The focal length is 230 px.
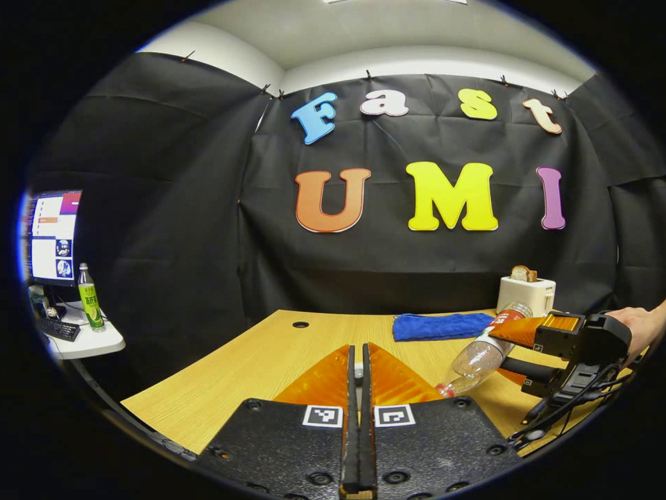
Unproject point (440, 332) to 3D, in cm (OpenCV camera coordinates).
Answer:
(28.5, 25.4, 51.1)

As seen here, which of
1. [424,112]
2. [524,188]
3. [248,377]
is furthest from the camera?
[424,112]

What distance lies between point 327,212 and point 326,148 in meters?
0.330

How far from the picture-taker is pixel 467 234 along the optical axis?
2.210ft

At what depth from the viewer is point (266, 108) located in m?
0.970

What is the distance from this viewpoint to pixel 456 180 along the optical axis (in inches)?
27.20

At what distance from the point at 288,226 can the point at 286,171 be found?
0.277m

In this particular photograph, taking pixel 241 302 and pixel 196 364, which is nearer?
pixel 196 364

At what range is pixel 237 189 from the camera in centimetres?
89.8

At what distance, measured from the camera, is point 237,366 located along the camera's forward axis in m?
0.382

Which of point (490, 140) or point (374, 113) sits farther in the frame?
point (374, 113)

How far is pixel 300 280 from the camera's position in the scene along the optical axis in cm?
83.7

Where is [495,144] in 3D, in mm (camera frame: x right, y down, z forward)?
(653, -514, 635)

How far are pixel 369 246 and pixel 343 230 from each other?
117 mm

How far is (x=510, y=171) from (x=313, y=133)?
87.2 cm

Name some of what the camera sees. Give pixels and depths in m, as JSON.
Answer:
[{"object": "toaster", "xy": [526, 292], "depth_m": 0.445}, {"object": "blue cloth", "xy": [442, 326], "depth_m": 0.546}]

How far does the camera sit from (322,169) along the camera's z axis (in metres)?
0.858

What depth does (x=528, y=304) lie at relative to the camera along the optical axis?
1.407ft
